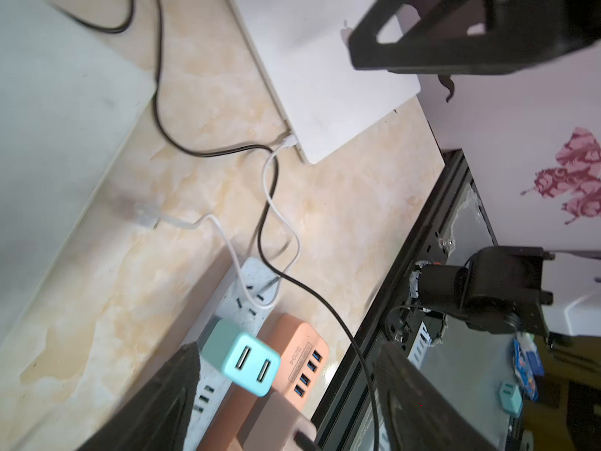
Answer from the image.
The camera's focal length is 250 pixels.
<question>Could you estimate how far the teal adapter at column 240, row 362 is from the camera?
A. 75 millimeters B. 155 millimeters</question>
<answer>B. 155 millimeters</answer>
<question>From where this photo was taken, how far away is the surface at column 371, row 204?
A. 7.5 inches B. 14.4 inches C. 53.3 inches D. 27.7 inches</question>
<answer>B. 14.4 inches</answer>
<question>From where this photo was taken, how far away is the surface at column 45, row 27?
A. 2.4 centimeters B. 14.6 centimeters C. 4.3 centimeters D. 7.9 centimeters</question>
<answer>B. 14.6 centimeters</answer>
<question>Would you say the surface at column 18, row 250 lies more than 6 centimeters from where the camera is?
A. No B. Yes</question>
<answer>B. Yes</answer>
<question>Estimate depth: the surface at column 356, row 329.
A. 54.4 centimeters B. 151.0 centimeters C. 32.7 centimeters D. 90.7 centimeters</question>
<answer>C. 32.7 centimeters</answer>
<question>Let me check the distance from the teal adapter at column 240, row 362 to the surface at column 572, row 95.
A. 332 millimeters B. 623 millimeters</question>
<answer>B. 623 millimeters</answer>
